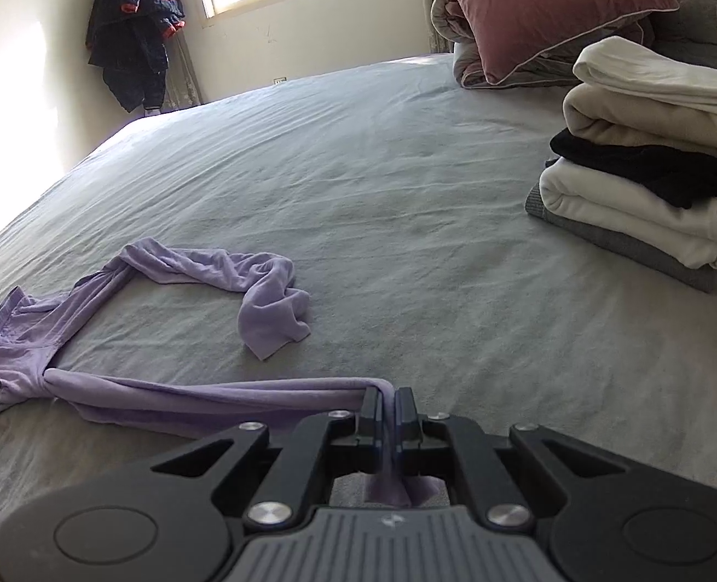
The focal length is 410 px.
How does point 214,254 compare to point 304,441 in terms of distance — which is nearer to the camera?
point 304,441

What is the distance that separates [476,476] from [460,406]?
0.558 feet

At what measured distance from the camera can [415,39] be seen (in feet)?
6.862

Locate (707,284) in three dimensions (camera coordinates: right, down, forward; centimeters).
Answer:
(27.8, -0.7, 23.7)

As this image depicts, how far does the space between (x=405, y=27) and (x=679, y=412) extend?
8.192ft

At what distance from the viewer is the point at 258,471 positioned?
7.8cm

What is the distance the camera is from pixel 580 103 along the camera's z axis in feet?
0.907

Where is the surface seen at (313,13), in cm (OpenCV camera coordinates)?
(-30.7, -170.3, 207.9)

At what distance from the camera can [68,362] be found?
350 millimetres

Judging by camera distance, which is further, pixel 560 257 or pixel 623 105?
pixel 560 257

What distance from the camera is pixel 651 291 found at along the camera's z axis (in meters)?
0.260

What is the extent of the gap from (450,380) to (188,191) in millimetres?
582

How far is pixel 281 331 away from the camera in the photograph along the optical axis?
0.301 meters

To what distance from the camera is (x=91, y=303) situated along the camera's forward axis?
40.7 cm

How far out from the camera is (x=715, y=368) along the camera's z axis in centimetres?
18.8

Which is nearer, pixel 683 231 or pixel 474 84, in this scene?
pixel 683 231

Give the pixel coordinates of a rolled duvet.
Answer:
(457,17)

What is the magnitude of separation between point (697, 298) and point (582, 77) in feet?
0.656
